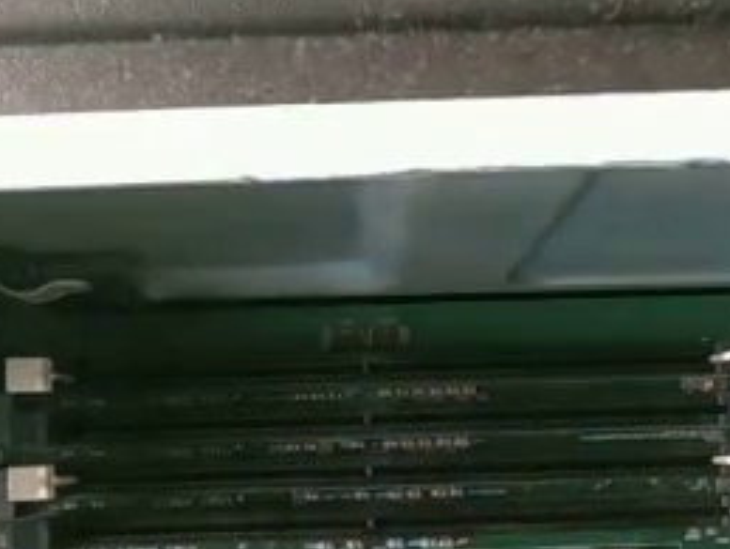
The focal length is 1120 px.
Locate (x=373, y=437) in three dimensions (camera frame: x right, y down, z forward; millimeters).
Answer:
(2, 33, 223)

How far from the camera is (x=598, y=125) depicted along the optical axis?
80mm

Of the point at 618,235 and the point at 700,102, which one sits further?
the point at 618,235

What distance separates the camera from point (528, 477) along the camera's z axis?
0.22m

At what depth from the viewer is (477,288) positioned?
8.61 inches

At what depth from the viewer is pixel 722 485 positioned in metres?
0.22

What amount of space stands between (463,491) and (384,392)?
25 mm

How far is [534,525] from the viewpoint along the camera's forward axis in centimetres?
21.9

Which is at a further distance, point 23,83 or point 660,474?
point 660,474

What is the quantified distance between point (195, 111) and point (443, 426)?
152 mm

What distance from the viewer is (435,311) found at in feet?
0.75

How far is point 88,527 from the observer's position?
0.22 meters

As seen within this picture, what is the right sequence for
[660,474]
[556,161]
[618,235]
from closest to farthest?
[556,161] → [618,235] → [660,474]

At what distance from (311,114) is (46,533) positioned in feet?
0.49

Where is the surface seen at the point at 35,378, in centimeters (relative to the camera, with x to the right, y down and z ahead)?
(-6.2, 2.0, 20.9)

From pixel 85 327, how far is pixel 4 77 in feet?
0.50

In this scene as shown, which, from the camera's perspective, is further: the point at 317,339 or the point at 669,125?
the point at 317,339

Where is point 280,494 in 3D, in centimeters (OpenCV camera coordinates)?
(-1.7, 4.4, 22.1)

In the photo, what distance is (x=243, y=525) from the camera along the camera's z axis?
0.22m

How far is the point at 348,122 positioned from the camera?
80mm

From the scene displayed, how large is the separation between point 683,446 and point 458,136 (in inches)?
6.21

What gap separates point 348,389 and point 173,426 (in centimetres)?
3.6

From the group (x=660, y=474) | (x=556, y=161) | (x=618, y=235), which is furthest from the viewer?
(x=660, y=474)
